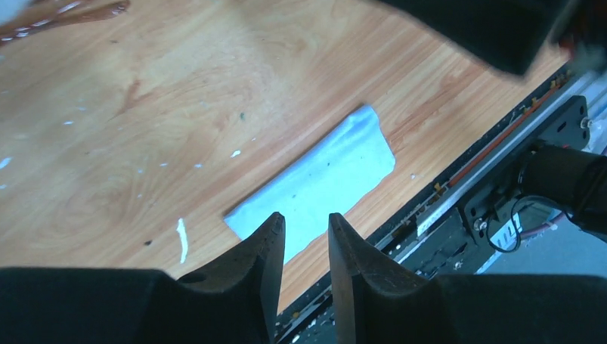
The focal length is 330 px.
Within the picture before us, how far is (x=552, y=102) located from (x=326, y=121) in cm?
28.0

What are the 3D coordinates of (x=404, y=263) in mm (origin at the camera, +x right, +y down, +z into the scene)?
(102, 93, 329)

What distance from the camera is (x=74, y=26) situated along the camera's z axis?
0.564 ft

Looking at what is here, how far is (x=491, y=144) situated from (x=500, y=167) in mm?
28

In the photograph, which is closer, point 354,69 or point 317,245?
point 354,69

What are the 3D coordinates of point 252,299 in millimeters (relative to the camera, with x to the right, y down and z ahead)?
(-10, 26, 66)

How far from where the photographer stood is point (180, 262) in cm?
23.1

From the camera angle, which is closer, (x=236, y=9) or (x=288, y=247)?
(x=236, y=9)

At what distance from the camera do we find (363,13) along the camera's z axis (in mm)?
235

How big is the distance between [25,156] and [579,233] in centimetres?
61.9

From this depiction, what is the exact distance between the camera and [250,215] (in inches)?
9.41

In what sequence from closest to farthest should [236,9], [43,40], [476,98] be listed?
1. [43,40]
2. [236,9]
3. [476,98]

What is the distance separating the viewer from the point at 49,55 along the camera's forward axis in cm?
17.1

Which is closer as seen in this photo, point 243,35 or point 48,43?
point 48,43

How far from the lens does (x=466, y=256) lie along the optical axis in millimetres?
358

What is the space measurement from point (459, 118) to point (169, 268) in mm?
277

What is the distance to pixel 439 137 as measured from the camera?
298 millimetres

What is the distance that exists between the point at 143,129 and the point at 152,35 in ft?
0.180

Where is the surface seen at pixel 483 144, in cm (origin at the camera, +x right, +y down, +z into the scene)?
(18.3, -2.8, 32.8)

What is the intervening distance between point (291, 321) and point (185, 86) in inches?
8.67

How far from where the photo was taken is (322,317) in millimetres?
303

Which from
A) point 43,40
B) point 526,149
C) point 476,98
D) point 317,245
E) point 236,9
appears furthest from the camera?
point 526,149

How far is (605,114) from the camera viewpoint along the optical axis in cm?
40.1
